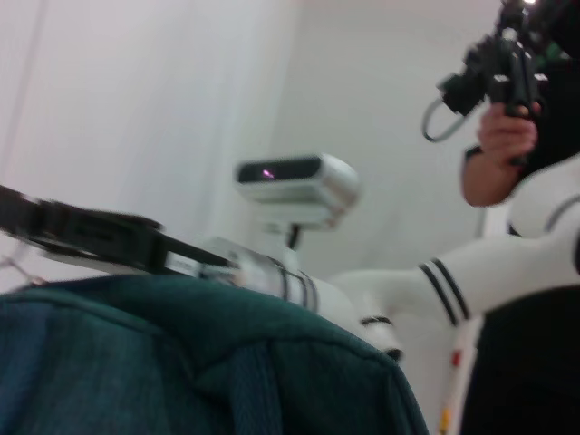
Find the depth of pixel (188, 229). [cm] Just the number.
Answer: 103
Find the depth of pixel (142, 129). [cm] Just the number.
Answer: 80
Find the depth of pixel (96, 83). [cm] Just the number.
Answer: 68
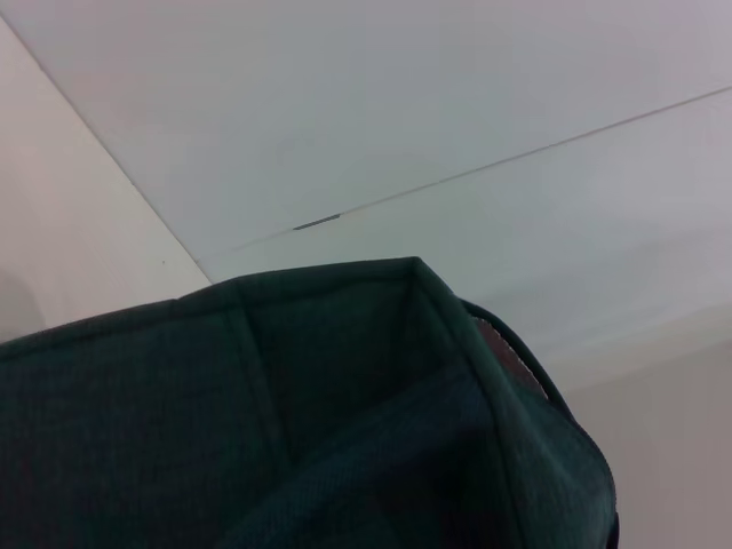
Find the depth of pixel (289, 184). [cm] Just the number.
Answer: 59
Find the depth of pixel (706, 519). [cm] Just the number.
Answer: 125
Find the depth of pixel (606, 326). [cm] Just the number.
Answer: 109
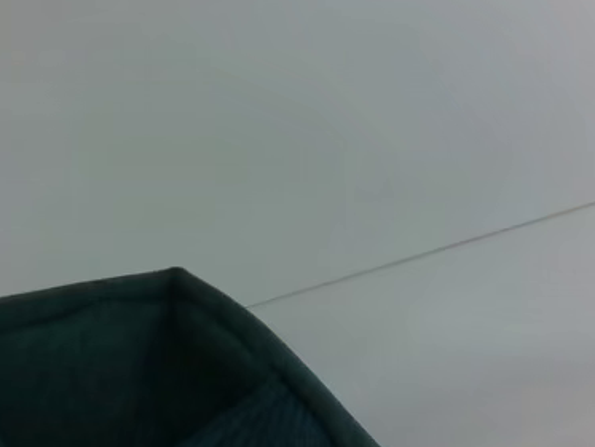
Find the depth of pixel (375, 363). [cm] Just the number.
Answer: 85
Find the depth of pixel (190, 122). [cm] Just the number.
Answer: 55
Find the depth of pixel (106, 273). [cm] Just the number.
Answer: 64
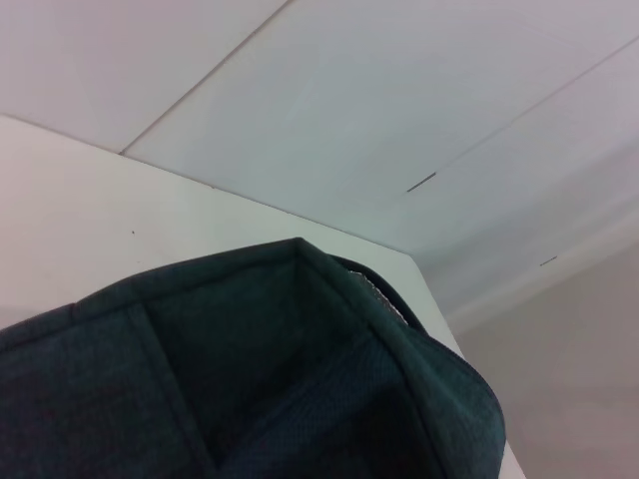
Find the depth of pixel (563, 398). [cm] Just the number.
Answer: 139
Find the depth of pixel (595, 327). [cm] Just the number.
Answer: 136
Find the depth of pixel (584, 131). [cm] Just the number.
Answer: 76
